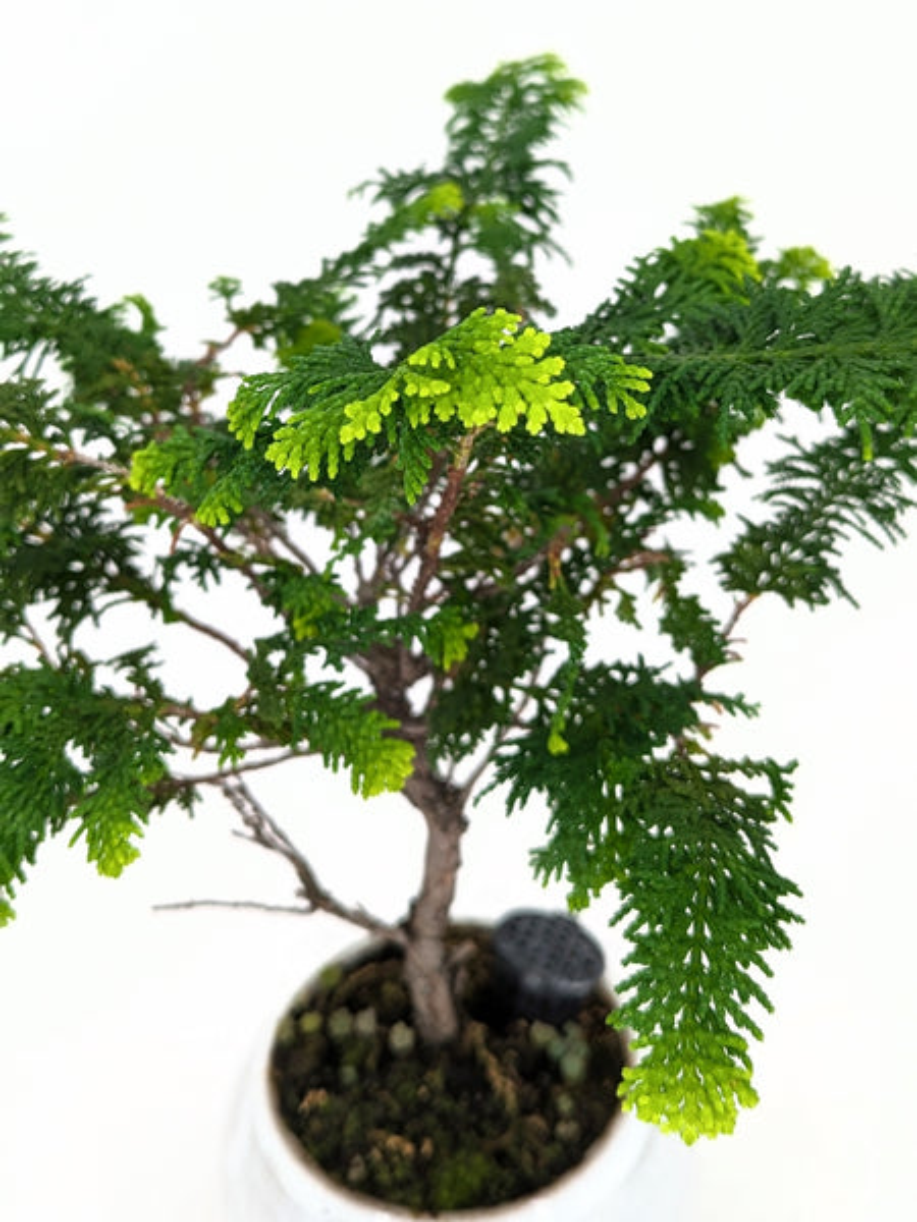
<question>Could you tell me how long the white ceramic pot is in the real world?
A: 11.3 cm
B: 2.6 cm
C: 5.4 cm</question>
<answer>A</answer>
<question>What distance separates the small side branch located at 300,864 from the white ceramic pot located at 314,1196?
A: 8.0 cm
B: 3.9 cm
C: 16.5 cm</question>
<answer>A</answer>
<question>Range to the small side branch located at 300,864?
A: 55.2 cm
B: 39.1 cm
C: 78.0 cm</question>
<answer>B</answer>
